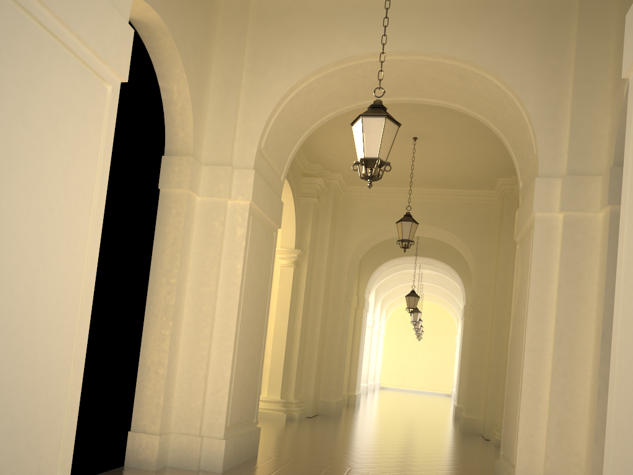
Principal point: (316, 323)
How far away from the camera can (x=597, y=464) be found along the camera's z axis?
575 cm

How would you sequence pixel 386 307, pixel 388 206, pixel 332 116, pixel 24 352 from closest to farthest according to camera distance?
pixel 24 352 < pixel 332 116 < pixel 388 206 < pixel 386 307

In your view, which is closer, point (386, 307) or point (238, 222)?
point (238, 222)

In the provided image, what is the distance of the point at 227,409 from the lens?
707 centimetres

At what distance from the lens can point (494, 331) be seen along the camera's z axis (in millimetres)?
13637

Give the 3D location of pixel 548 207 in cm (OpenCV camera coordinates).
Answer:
(275, -138, 641)

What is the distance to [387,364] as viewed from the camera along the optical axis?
41.5 metres

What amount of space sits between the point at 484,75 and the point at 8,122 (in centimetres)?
581

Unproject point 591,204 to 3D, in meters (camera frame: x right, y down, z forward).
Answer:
(3.17, -1.37, 6.22)

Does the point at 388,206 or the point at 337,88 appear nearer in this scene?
the point at 337,88

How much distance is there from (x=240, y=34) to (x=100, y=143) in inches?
168

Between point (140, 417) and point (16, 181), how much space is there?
4.15 m

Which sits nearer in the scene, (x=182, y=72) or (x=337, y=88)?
(x=182, y=72)

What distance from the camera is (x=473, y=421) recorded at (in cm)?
1447

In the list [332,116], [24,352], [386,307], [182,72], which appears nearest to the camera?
[24,352]

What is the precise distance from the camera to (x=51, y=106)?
3493 millimetres

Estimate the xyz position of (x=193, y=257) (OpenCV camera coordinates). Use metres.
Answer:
(-1.64, -0.88, 7.21)

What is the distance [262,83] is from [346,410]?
12130 mm

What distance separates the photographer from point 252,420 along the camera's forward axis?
27.1ft

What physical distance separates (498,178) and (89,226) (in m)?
12.0

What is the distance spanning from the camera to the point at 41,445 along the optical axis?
3675 mm

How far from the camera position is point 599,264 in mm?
6155

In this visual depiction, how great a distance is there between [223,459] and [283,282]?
731cm
